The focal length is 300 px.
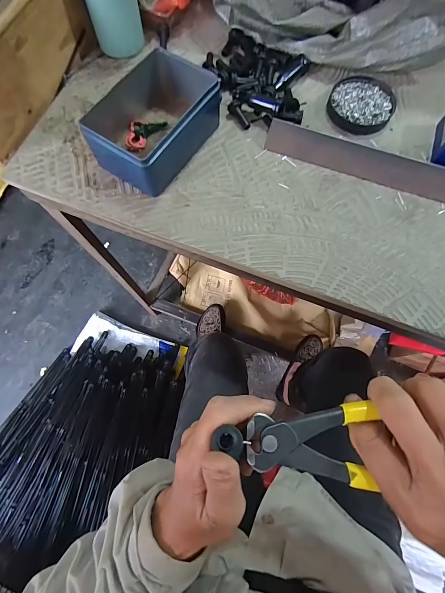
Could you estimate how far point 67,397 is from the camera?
0.993 metres

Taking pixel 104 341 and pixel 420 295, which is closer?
pixel 420 295

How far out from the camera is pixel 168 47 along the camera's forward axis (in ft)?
1.462

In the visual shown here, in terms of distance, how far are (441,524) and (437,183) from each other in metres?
0.366

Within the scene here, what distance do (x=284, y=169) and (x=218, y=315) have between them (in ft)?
2.025

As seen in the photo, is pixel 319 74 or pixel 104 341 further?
pixel 104 341

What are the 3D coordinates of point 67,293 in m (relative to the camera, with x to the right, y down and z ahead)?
(-0.611, -0.013, 1.198)

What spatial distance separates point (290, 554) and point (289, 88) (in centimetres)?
56.3

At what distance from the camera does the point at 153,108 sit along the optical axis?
40.4cm

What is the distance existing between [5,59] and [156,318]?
0.898 meters

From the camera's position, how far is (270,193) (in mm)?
371

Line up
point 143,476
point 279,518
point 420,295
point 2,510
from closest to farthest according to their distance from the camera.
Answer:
point 143,476, point 420,295, point 279,518, point 2,510

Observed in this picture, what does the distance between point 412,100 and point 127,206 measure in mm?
419

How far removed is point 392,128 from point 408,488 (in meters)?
0.431

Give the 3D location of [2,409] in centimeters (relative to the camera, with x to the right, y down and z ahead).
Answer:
(-80.0, 41.0, 110.6)

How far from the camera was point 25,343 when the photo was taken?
3.814 ft

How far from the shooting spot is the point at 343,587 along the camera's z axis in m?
0.302

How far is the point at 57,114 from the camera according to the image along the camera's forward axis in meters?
0.405

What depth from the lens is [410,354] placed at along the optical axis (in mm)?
1009

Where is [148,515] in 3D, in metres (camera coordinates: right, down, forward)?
(-0.057, 0.169, 0.234)

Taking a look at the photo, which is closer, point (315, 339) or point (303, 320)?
point (315, 339)

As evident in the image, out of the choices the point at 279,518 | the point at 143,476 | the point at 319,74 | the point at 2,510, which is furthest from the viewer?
the point at 2,510

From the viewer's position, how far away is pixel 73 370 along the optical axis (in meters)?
1.063
